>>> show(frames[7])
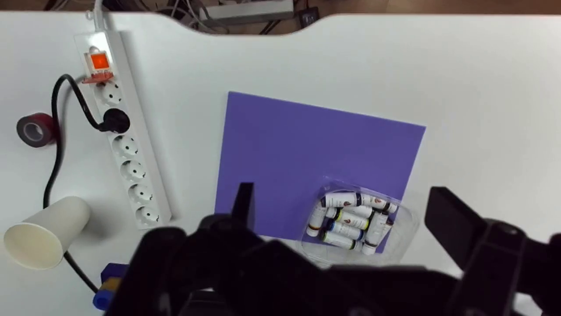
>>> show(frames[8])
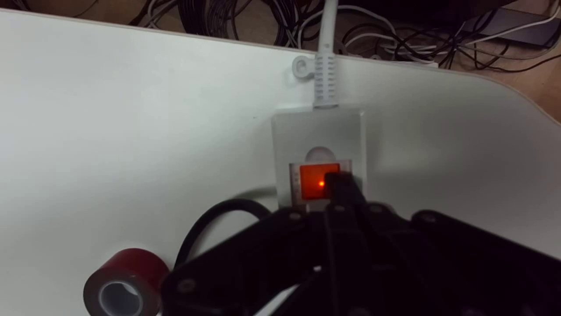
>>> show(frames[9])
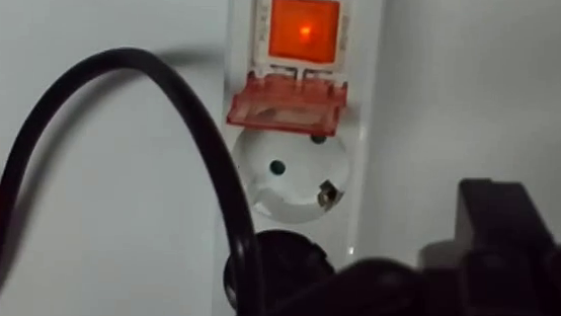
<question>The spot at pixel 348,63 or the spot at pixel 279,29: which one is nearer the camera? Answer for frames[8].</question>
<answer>the spot at pixel 348,63</answer>
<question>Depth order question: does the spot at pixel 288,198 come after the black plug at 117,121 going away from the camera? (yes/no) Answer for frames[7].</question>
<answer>yes</answer>
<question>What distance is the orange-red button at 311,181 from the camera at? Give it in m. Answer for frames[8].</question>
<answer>0.187 m</answer>
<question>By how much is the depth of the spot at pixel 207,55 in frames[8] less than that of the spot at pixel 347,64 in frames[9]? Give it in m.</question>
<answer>0.036 m</answer>
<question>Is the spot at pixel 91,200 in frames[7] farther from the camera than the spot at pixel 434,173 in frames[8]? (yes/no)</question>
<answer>yes</answer>
